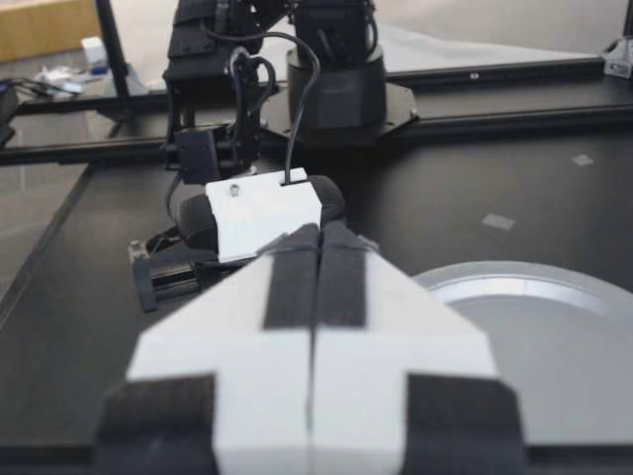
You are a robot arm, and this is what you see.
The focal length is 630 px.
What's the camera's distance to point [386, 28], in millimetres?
Roughly 1108 mm
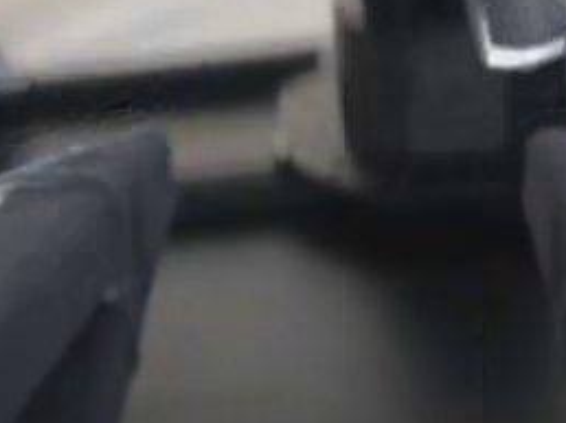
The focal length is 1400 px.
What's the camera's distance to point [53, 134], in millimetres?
Roughly 871 mm
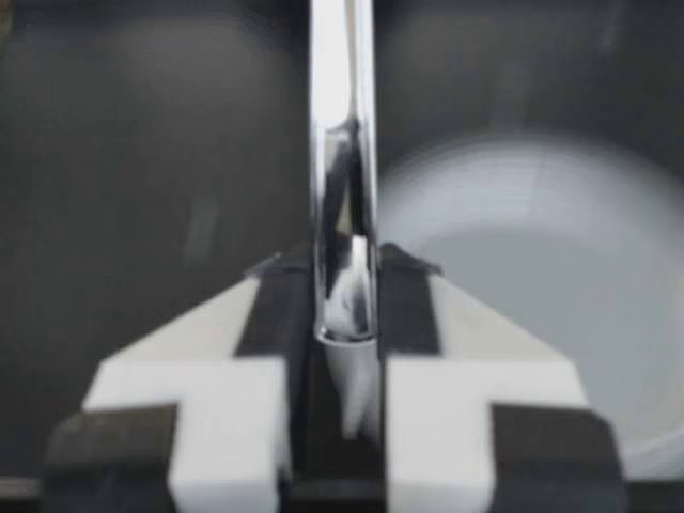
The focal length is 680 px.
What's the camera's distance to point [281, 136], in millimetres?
Roughly 547 mm
